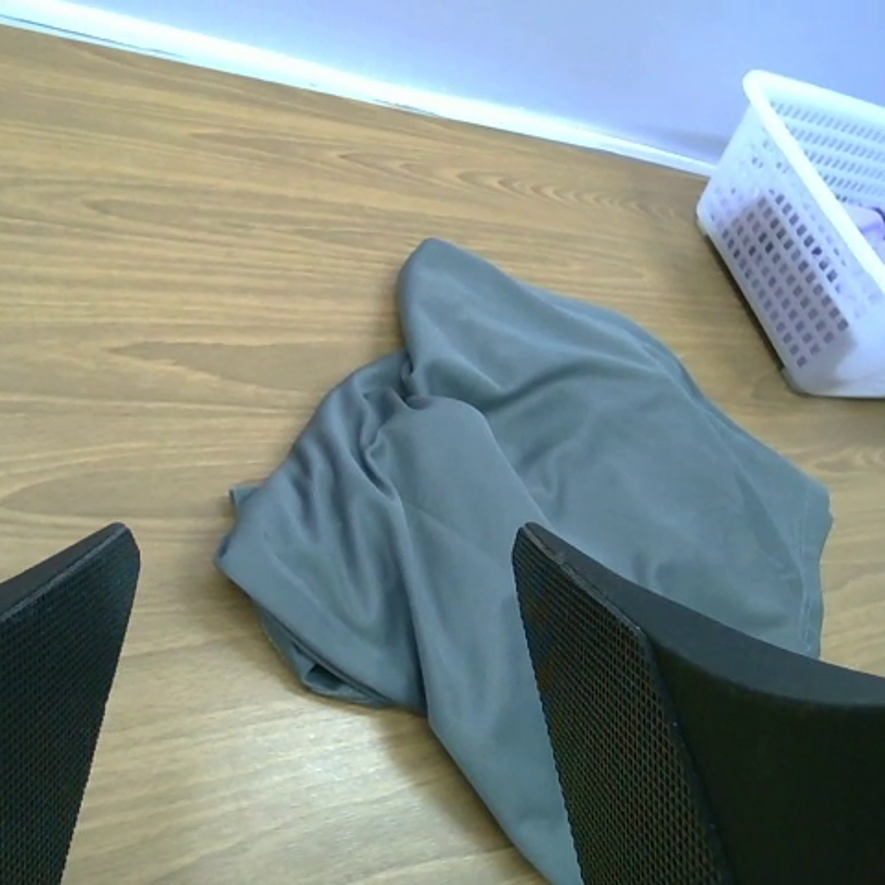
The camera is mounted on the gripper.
lateral move to align with the cloth at (524, 406) = 3.9 inches to the right
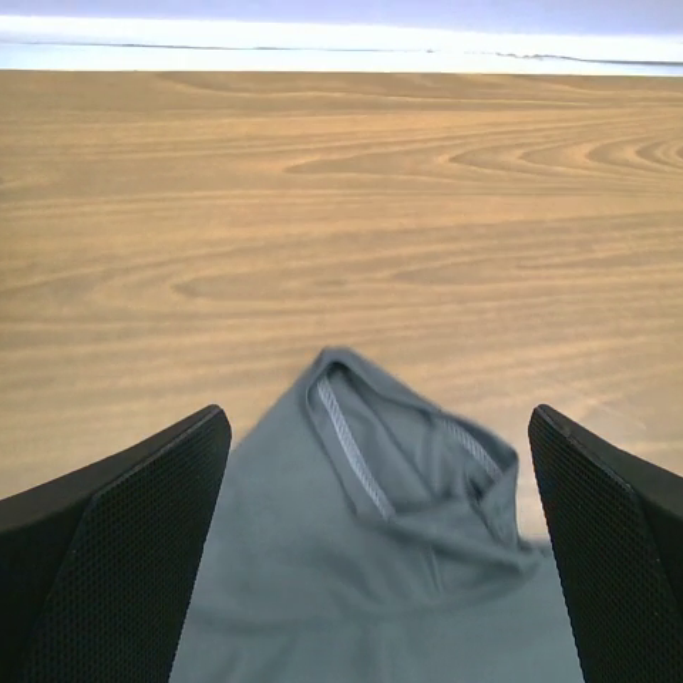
lateral move to align with the dark charcoal grey t-shirt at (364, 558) = 0.4 inches to the left
